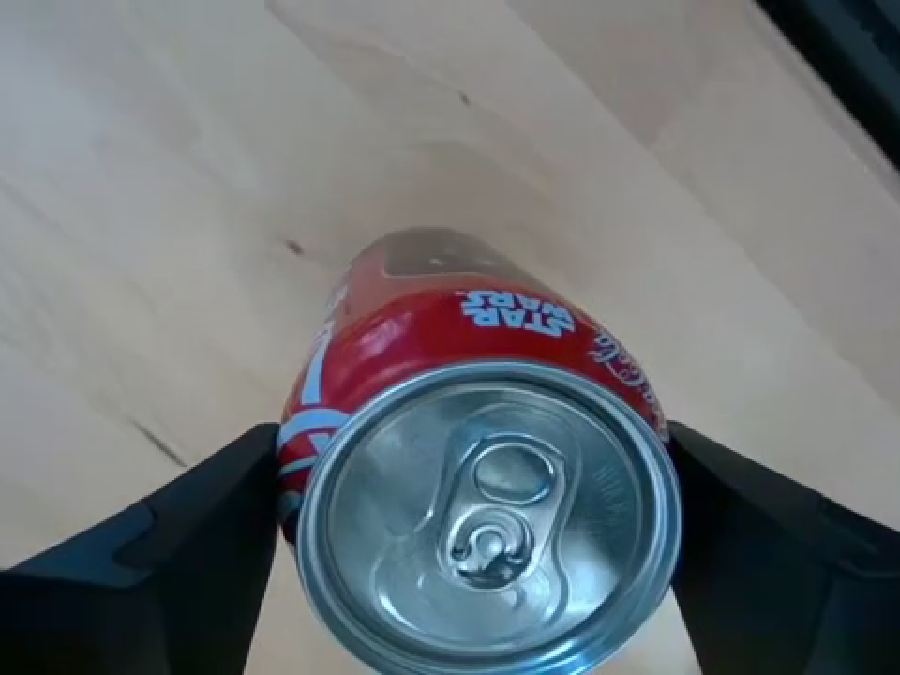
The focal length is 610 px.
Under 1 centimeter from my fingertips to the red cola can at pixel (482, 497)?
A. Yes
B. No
B
